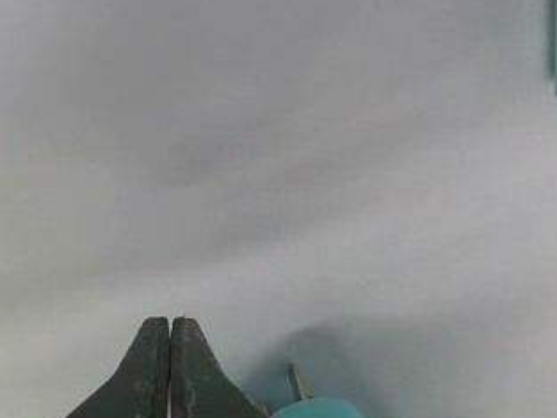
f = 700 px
Work out how much farther pixel (x=369, y=374) lies from the camera than pixel (x=250, y=274) does.
1. 3 cm
2. 6 cm
1
Give me the range from the camera to pixel (x=278, y=356).
1. 42 cm
2. 21 cm
3. 10 cm
4. 5 cm
2
Is pixel (x=225, y=392) further away from the camera than pixel (x=374, y=406)?
1. Yes
2. No
2
Estimate, in the real 3D scene, the distance from pixel (x=225, y=392) to pixel (x=250, y=274).
1. 13 cm
2. 9 cm
3. 6 cm
4. 4 cm
2
distance camera pixel (x=137, y=404)
1. 9 cm
2. 6 cm
1
What's the depth to pixel (x=322, y=319)?
1. 11 cm
2. 20 cm
2
